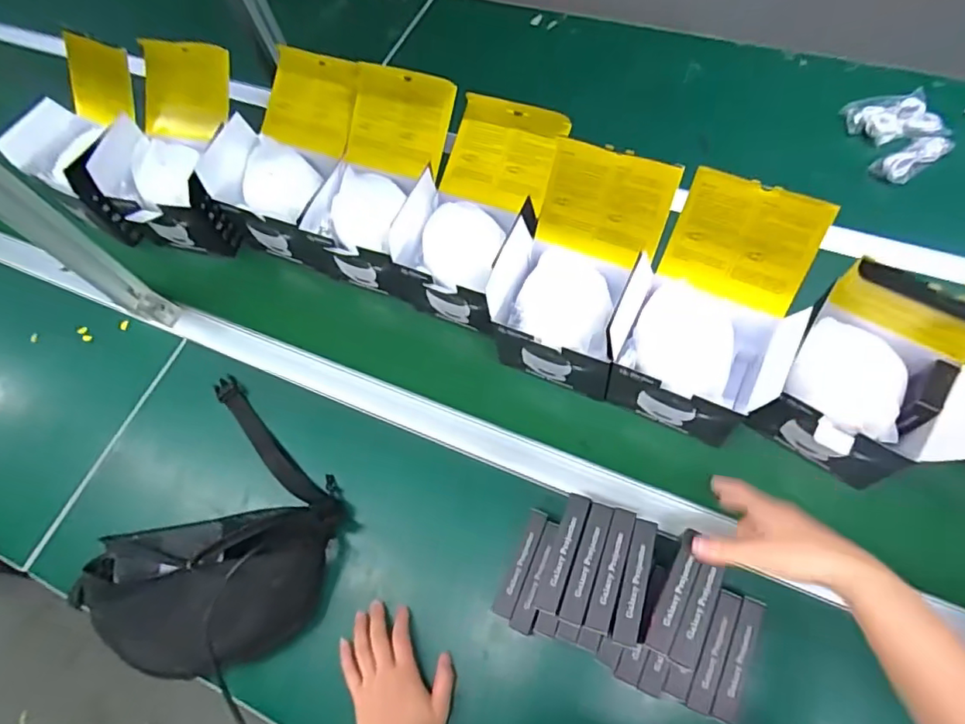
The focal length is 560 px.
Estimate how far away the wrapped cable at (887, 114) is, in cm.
81.0
